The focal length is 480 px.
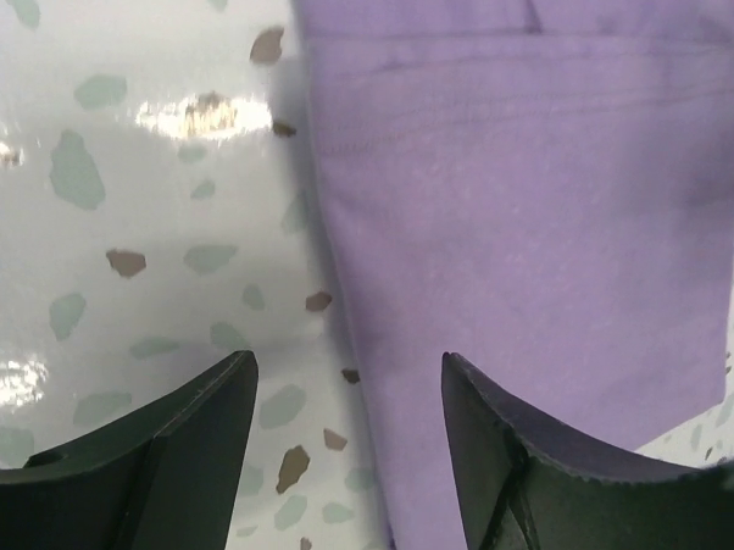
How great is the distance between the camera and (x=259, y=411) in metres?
0.177

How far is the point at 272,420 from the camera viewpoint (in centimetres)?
18.0

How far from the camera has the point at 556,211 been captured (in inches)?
8.63

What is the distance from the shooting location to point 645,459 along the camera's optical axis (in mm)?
69

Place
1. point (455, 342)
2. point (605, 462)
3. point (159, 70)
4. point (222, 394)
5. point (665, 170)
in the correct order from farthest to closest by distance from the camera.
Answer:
point (665, 170) → point (455, 342) → point (159, 70) → point (222, 394) → point (605, 462)

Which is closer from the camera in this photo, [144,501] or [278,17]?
[144,501]

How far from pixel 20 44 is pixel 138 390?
0.104 m

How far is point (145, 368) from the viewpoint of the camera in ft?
0.510

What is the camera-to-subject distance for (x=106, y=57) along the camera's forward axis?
5.28 inches

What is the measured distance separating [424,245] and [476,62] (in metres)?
0.075

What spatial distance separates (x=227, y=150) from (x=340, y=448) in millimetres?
124

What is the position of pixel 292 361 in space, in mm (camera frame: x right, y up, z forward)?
(-28, -33, 178)

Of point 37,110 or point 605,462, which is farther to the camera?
point 37,110

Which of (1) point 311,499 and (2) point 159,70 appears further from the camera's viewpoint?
(1) point 311,499

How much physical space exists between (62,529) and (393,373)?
0.501 feet

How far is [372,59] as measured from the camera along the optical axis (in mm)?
169

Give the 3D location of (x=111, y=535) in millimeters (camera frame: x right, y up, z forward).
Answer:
(-35, -36, 65)

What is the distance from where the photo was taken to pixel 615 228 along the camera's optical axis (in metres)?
0.241

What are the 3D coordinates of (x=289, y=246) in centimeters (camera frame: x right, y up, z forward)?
(-2.7, 1.0, 16.9)

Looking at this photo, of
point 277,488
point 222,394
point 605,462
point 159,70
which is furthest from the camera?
point 277,488

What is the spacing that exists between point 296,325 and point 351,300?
2.3 cm

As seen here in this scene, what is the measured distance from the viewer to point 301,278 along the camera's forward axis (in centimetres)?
17.3

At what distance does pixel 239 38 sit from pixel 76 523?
0.138 m
